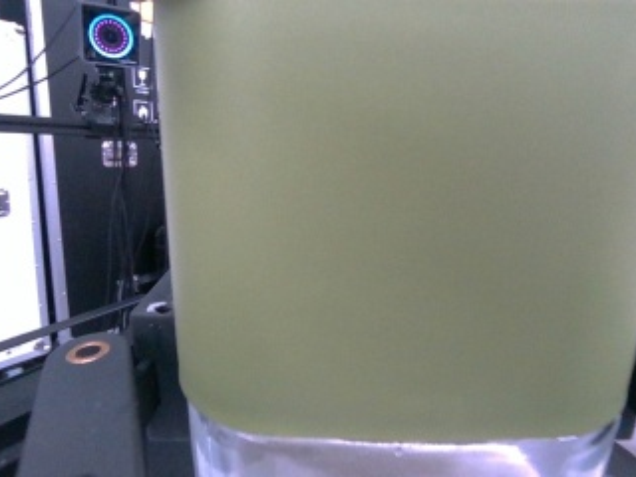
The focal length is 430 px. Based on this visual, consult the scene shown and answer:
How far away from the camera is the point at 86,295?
1.90 meters

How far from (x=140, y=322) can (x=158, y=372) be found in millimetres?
11

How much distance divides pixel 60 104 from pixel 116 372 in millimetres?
1976

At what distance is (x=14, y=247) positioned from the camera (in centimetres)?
167.2

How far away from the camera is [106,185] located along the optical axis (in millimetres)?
1905

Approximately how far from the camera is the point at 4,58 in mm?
1612

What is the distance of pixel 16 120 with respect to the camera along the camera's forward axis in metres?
1.00

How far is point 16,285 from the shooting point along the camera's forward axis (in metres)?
1.69

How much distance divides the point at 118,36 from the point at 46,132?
0.940 feet

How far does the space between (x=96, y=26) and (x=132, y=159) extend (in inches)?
38.96

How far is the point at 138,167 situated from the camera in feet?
6.45

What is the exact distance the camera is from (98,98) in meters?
1.11

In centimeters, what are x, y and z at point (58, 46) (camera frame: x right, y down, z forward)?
(-99.4, -73.7, 167.5)

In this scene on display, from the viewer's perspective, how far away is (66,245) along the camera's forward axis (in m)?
1.80

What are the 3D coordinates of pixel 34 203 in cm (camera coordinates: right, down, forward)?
(-110.1, -13.6, 170.6)

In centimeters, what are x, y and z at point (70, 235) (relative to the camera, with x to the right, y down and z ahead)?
(-102.2, -1.3, 181.0)

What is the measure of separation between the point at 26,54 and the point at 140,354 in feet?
6.62
